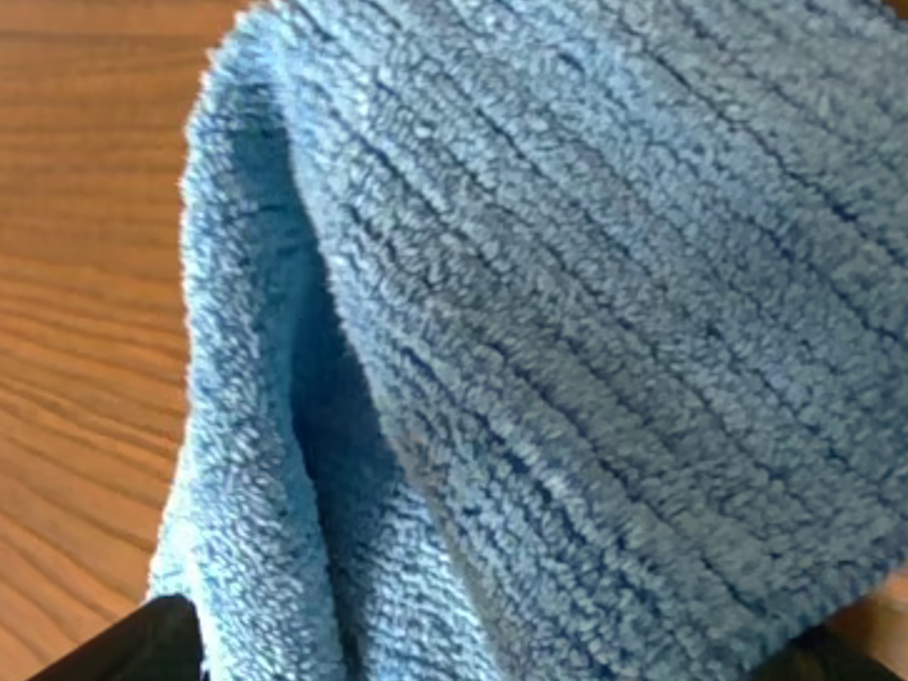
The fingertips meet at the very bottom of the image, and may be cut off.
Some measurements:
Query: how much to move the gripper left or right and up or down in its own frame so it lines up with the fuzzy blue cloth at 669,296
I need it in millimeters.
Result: 26 millimeters to the right / 35 millimeters up.
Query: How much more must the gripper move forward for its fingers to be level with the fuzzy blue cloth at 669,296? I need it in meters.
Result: 0.028 meters.
